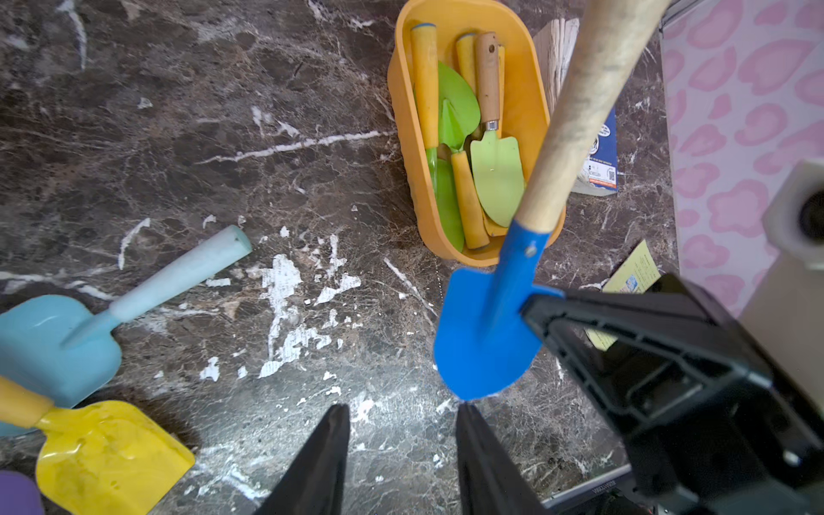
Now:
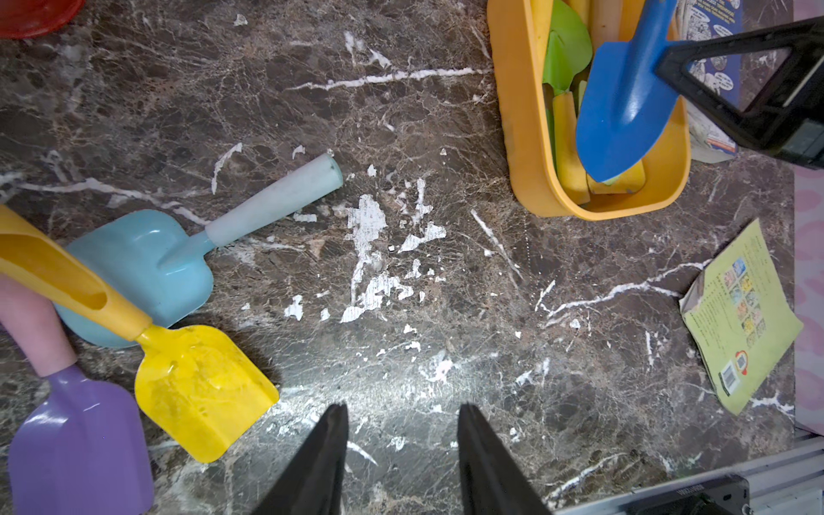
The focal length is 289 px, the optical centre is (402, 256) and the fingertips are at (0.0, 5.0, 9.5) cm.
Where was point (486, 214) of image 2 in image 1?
[399, 260]
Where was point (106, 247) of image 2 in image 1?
[3, 335]
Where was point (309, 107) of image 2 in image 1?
[219, 179]
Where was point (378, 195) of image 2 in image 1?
[292, 253]
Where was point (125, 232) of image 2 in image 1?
[23, 320]
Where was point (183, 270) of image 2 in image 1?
[88, 347]
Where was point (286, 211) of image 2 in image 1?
[194, 282]
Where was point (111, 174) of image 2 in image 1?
[8, 261]
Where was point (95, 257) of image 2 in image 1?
out of view
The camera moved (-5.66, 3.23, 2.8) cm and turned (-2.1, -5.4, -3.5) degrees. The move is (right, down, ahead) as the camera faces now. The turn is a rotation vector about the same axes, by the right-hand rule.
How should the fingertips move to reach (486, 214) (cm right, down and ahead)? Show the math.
Same point in image 1: (399, 260)
Lens distortion: small
With the camera's turn undone = (399, 260) rotated by (2.1, 5.4, 3.5) degrees = (426, 250)
Parallax in x = 426 - 486 = -60 px
Pixels from centre = 426 - 402 = 24 px
Depth = (focal length * move right - pixels from centre * move ahead) / parallax = (289 * (-5.66) - 24 * 2.8) / (-60) = (-1635.74 - 67.2) / (-60) = -1702.94 / (-60) = 28.4 cm
Right of the camera ≈ 8.3 cm
Down from the camera ≈ -3.9 cm
Offset = (right, down, depth) - fingertips = (8.3, -3.9, 28.4) - (0.0, 5.0, 9.5) = (8.3, -8.9, 18.9) cm
If I closed now, would that point be between the fingertips? no
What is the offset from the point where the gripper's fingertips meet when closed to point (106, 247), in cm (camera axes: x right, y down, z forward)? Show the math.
Same point in image 1: (3, 335)
Lens distortion: small, but non-square pixels can throw off triangulation
Estimated depth ≈ 19.0 cm
Right of the camera = (x - centre x) * depth / focal length = (106 - 402) * 19.0 / 289 = -19.5 cm
Down from the camera = (y - centre y) * depth / focal length = (247 - 256) * 19.0 / 289 = -0.6 cm
Offset = (right, down, depth) - fingertips = (-19.5, -0.6, 19.0) - (0.0, 5.0, 9.5) = (-19.5, -5.6, 9.5) cm
If I closed now, would that point be between the fingertips? no
